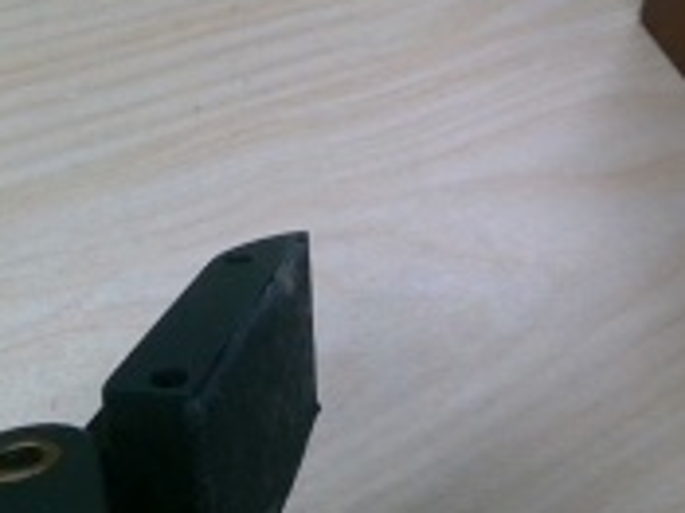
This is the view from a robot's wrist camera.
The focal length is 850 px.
viewer distance to the spot at pixel (x=459, y=25) = 17.4 centimeters
viewer distance to the spot at pixel (x=236, y=268) = 9.3 centimeters
viewer distance to the spot at pixel (x=671, y=72) = 16.5 centimeters
viewer distance to the spot at pixel (x=510, y=315) = 14.0 centimeters
viewer distance to the spot at pixel (x=346, y=507) = 12.6 centimeters
viewer distance to the spot at pixel (x=557, y=205) = 15.0 centimeters
depth to the spot at pixel (x=111, y=154) = 16.1 centimeters
